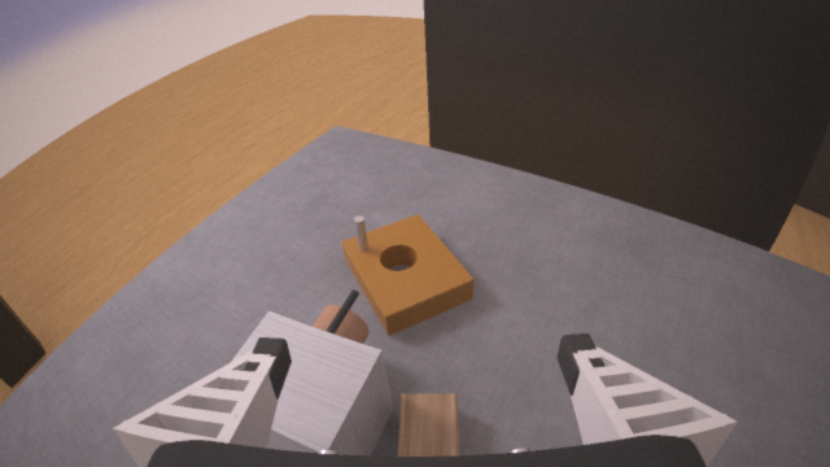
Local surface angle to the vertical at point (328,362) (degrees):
90
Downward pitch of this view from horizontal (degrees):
41
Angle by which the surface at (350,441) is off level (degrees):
90
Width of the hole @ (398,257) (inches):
1
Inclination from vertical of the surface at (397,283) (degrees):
90
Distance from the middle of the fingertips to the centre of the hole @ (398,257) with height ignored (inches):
5
